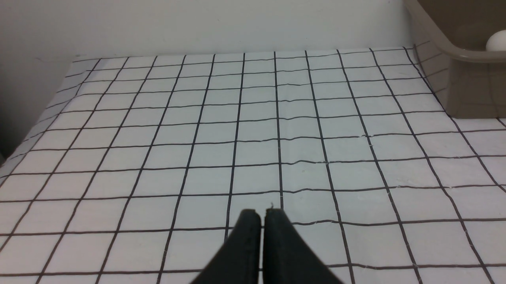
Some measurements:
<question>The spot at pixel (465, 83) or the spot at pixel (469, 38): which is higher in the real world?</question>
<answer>the spot at pixel (465, 83)</answer>
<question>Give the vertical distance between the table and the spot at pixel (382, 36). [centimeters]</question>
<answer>approximately 1.9 centimetres</answer>
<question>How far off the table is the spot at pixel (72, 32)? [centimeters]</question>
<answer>approximately 4.1 centimetres</answer>
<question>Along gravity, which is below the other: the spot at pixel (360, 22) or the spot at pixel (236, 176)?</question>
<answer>the spot at pixel (236, 176)</answer>
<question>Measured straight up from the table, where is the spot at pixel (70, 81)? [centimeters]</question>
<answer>approximately 0.0 centimetres</answer>
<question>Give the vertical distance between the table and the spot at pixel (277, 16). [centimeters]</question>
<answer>approximately 5.4 centimetres</answer>
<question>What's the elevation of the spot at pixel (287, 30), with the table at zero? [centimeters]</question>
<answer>approximately 3.3 centimetres</answer>
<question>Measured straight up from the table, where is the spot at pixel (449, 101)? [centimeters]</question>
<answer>approximately 2.3 centimetres</answer>
